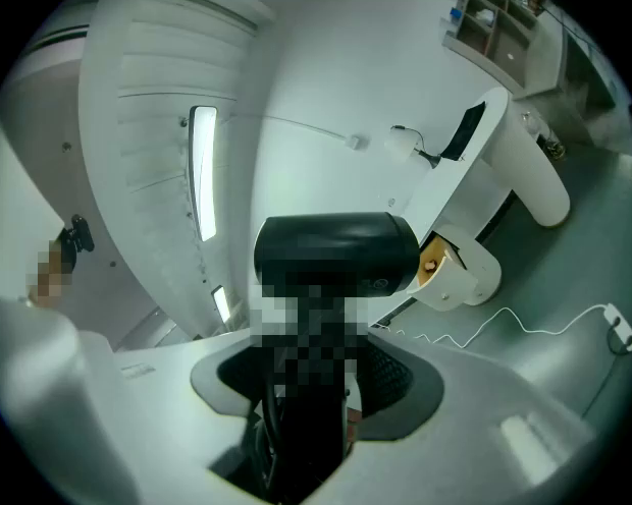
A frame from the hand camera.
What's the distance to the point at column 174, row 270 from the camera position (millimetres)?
1545
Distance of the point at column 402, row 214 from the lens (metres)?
1.072
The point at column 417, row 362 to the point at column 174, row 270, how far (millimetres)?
2379
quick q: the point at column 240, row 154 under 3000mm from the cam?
yes
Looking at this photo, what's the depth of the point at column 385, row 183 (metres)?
1.037
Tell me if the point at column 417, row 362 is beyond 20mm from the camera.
yes
